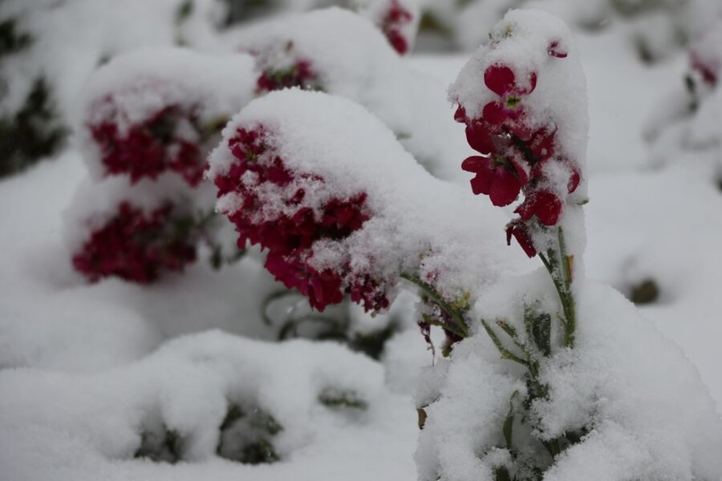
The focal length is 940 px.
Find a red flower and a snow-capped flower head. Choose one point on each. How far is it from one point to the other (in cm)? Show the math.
Red flower: at (295, 224), depth ~ 54.5 cm
Snow-capped flower head: at (526, 120), depth ~ 46.2 cm
Offset across the image ~ 12.9 cm
Depth offset = 54.5 - 46.2 = 8.3 cm
Distance = sqrt(offset across the image**2 + depth offset**2) = sqrt(12.9**2 + 8.3**2) = 15.3 cm
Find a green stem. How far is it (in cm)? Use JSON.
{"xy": [568, 291], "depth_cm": 49.9}
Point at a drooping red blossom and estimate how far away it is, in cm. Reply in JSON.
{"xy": [518, 153], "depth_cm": 47.3}
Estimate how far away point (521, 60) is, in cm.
46.2
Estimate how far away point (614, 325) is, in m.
0.517
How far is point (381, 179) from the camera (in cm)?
57.5
